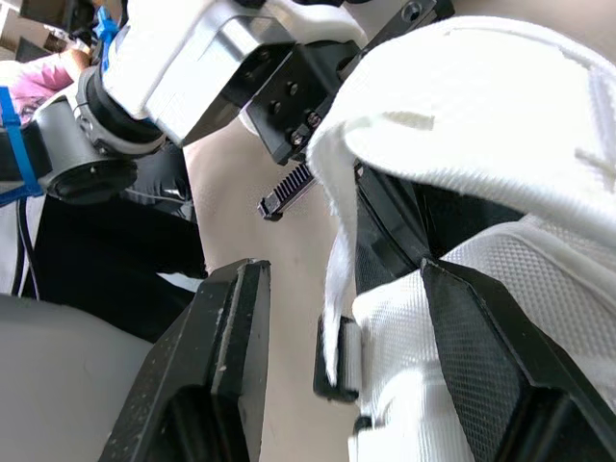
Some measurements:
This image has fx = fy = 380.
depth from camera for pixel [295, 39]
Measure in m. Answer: 0.130 m, roughly.
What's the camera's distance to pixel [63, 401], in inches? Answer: It's about 9.2 in away.
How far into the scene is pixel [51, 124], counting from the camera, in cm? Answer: Roughly 24.2 cm.
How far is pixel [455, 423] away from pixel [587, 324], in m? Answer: Looks like 0.037 m.
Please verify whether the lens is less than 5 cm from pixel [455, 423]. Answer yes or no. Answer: No.
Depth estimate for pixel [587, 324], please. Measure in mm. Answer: I'd estimate 80 mm.
